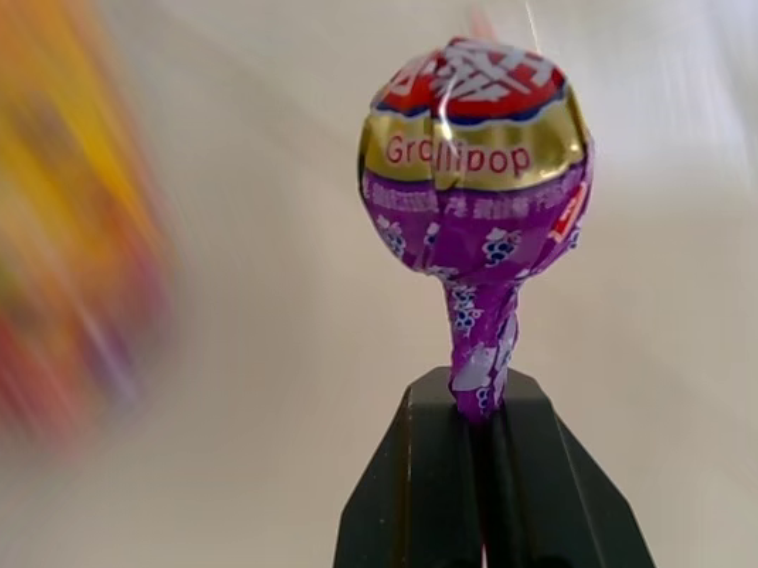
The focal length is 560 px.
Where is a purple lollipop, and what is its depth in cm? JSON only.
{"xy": [475, 169], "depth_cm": 6.3}
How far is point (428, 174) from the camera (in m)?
0.064
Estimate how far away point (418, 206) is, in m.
0.065
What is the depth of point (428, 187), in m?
0.064
